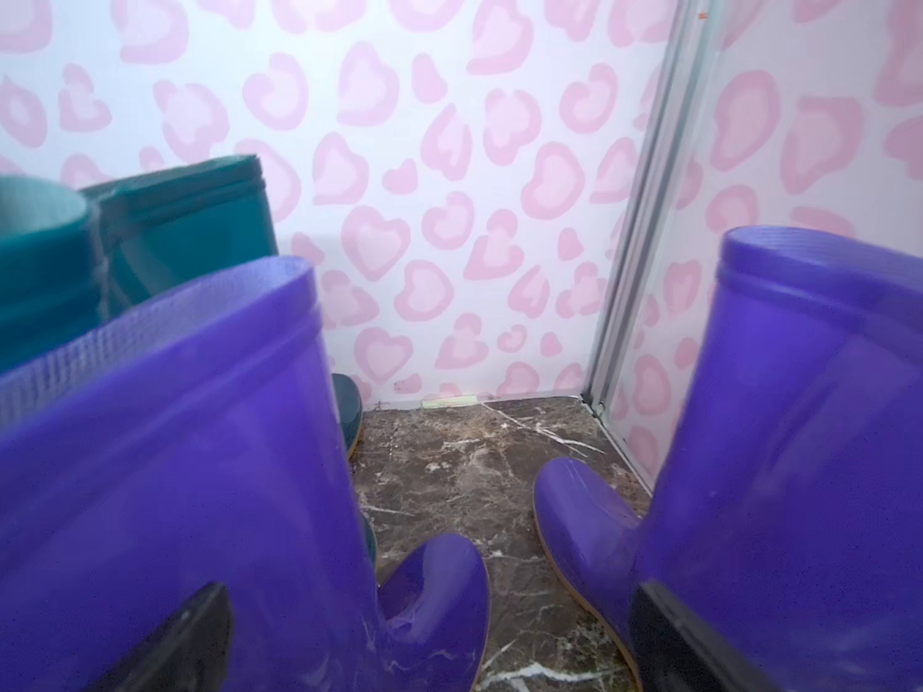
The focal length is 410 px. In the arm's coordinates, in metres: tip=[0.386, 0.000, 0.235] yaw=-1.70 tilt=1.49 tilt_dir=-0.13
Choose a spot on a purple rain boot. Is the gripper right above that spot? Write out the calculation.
Purple rain boot: at (872, 400)
Where the gripper would land: below the image
Error right in the image ~ 0.157 m
Error up in the image ~ 0.065 m
Image right, in the arm's axes = (cos(yaw), sin(yaw)) = (cos(-1.70), sin(-1.70)) = (-0.129, -0.992)
Image up, in the arm's axes = (-sin(yaw), cos(yaw)) = (0.992, -0.129)
Move = error right * image right + error up * image up = 0.157 * (-0.129, -0.992) + 0.065 * (0.992, -0.129) = (0.044, -0.164) m
Goal = tip + move = (0.386, 0.000) + (0.044, -0.164) = (0.430, -0.164) m
Length of the move = sqrt(0.044**2 + (-0.164)**2) = 0.170 m
Lined up (within 0.02 m)? 0.170 >= 0.02, so no
